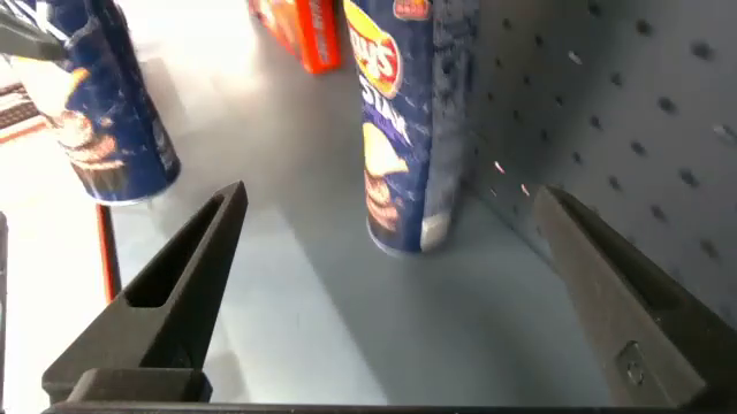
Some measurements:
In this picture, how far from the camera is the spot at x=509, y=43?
23.7 centimetres
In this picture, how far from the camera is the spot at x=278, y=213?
35.2 centimetres
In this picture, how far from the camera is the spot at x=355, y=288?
29.8 centimetres
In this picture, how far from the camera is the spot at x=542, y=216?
11.8 centimetres
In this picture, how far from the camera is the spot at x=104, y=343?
6.8 centimetres
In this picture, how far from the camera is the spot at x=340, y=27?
44.5 centimetres
